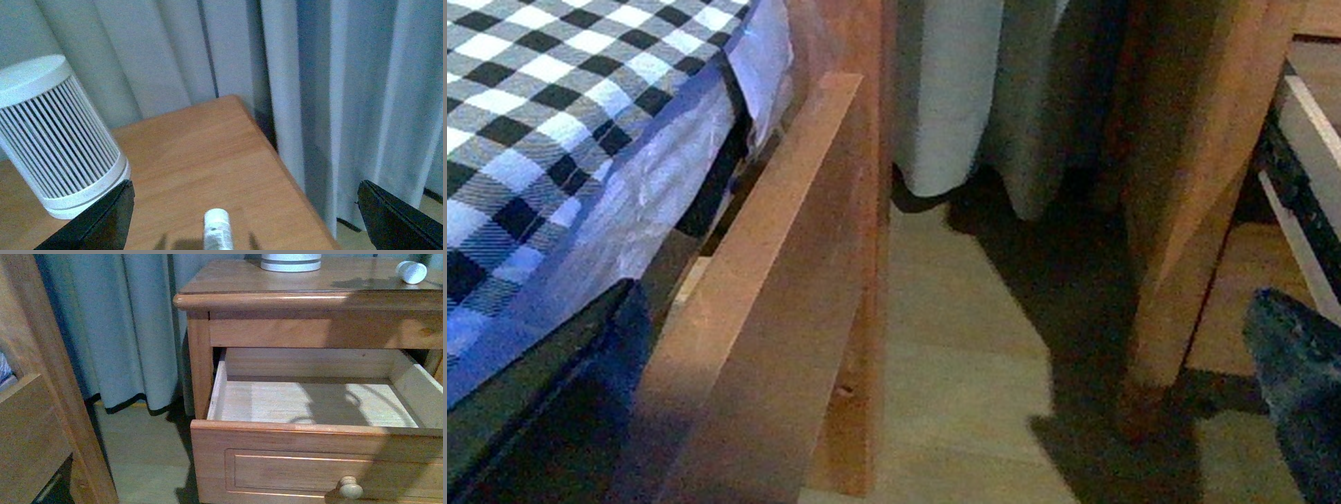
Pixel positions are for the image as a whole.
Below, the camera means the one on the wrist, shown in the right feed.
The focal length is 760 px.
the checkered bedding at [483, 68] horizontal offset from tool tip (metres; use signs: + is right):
-0.116
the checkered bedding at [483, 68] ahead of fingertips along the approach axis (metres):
0.112
